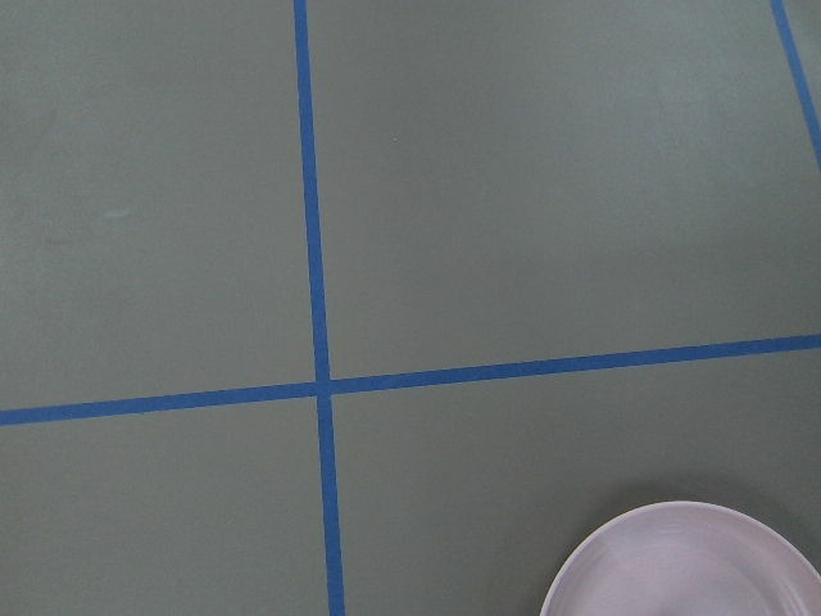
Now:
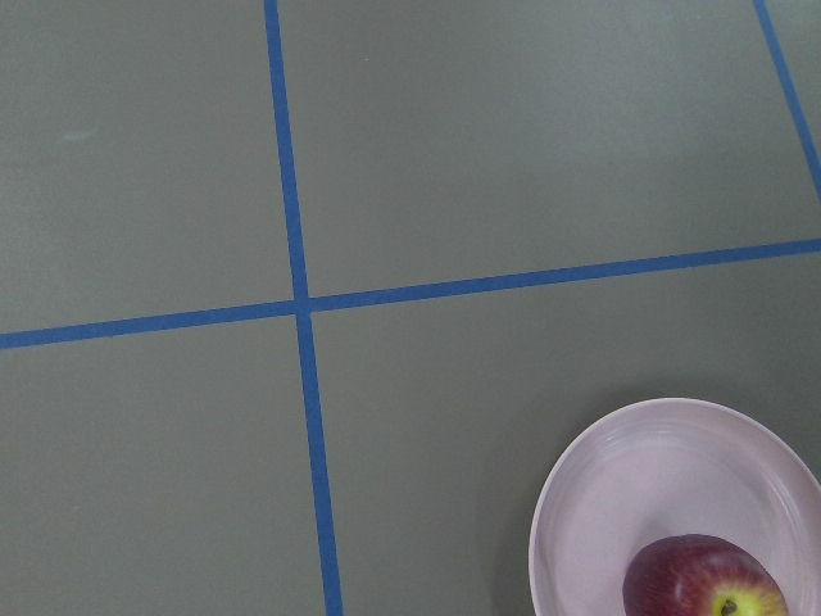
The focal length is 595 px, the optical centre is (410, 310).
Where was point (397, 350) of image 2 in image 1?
[413, 436]
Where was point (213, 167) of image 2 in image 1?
[244, 247]
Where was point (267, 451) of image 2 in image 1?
[285, 531]
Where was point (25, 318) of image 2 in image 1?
[65, 392]
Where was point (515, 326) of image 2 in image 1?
[531, 415]
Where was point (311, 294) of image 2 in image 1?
[332, 376]
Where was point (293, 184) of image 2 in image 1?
[319, 265]
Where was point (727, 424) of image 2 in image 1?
[742, 528]
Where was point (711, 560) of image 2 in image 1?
out of view
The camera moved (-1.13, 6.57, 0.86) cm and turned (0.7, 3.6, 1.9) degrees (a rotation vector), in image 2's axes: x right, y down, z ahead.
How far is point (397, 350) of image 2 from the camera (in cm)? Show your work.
Match in image 1: (413, 436)
Lens distortion: small
Corrected for the turn = (413, 436) rotated by (-0.7, -3.6, -1.9) degrees = (380, 444)
Shift in y = 444 − 350 = 94 px
Pixels from centre = 444 − 310 = 134 px
Depth = (focal length × move down − pixels from centre × move ahead) ÷ shift = (595 × 6.57 − 134 × 0.86) ÷ 94 = (3909.15 − 115.24) ÷ 94 = 3793.91 ÷ 94 = 40.4 cm
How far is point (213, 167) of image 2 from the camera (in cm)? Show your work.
Match in image 1: (244, 247)
Lens distortion: small
Corrected for the turn = (244, 247) rotated by (-0.7, -3.6, -1.9) degrees = (201, 259)
Shift in y = 259 − 167 = 92 px
Pixels from centre = 259 − 310 = -51 px
Depth = (focal length × move down − pixels from centre × move ahead) ÷ shift = (595 × 6.57 − (-51) × 0.86) ÷ 92 = (3909.15 − (-43.86)) ÷ 92 = 3953.01 ÷ 92 = 43.0 cm
